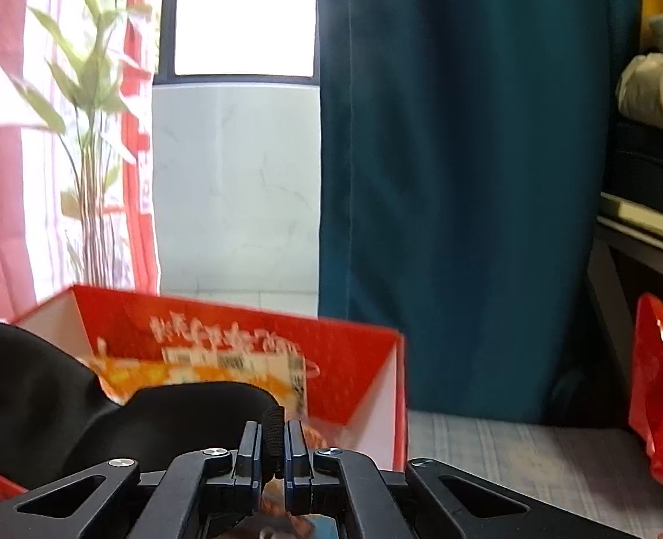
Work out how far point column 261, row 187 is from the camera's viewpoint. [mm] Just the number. 1968
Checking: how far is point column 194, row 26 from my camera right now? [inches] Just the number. 71.0
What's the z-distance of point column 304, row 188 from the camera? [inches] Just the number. 78.7
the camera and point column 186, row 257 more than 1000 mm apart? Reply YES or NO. YES
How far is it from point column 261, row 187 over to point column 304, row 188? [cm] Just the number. 20.0
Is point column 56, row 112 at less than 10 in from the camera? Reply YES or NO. NO
